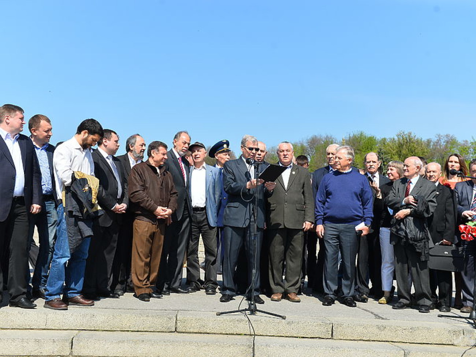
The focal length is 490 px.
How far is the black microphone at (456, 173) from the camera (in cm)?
611.3
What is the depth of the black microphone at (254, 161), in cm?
630.9
